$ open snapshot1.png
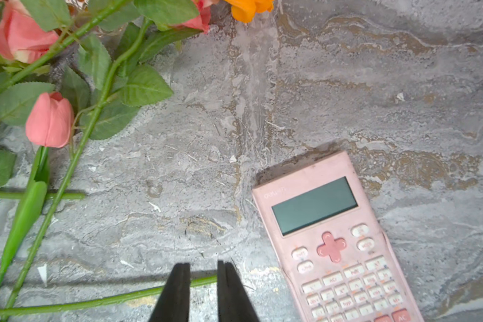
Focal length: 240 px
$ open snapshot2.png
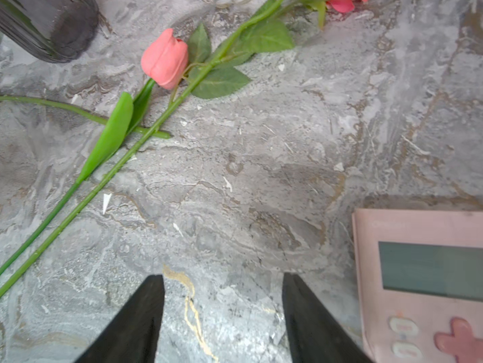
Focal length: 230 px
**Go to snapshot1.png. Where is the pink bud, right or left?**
left

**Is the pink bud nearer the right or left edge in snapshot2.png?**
left

